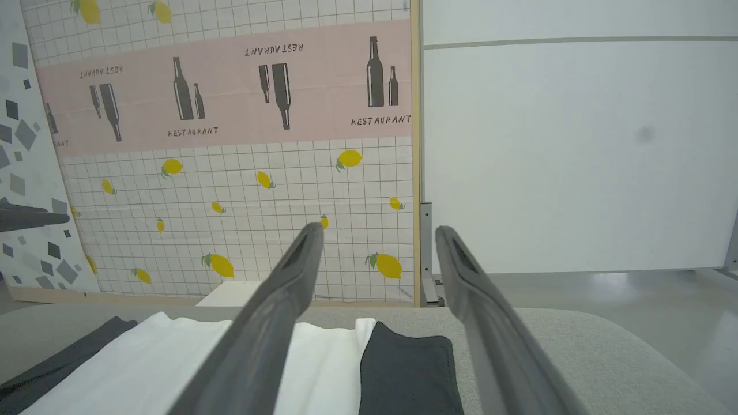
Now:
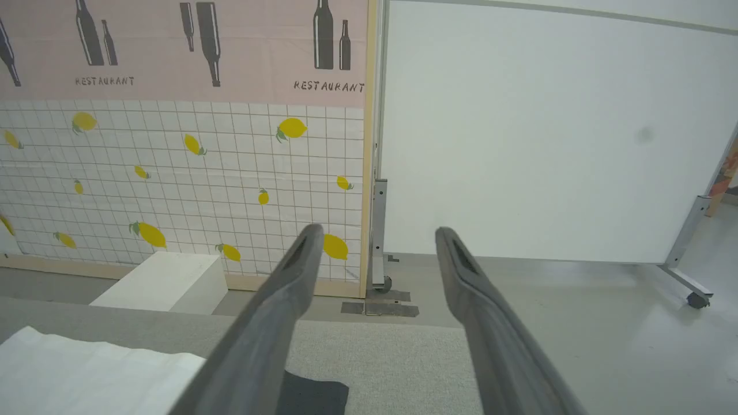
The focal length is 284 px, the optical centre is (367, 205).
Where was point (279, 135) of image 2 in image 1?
[338, 165]
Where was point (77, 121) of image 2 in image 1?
[166, 167]
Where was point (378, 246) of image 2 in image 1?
[427, 268]
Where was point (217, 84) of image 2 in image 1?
[287, 127]
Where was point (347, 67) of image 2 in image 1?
[395, 103]
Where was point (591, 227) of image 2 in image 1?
[640, 234]
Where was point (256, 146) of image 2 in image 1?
[318, 177]
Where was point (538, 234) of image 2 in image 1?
[586, 246]
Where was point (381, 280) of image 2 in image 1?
[435, 299]
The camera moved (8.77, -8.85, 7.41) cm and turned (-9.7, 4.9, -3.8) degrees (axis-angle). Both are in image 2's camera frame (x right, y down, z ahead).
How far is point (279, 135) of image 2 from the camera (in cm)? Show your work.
In image 1: (338, 165)
Lens distortion: small
With the camera's turn undone = (338, 165) rotated by (9.7, -4.9, 3.8) degrees = (316, 111)
Disparity in x = 316 - 279 = 37 px
Pixels from centre = 316 - 367 = -51 px
Depth = (focal length * move right - pixels from centre * move ahead) / disparity = (284 * 8.77 - (-51) * 7.41) / 37 = (2490.68 - (-377.91)) / 37 = 2868.59 / 37 = 77.5 cm
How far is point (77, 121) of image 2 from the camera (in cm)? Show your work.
In image 1: (166, 167)
Lens distortion: too large to triangulate
Depth ~ 77.2 cm
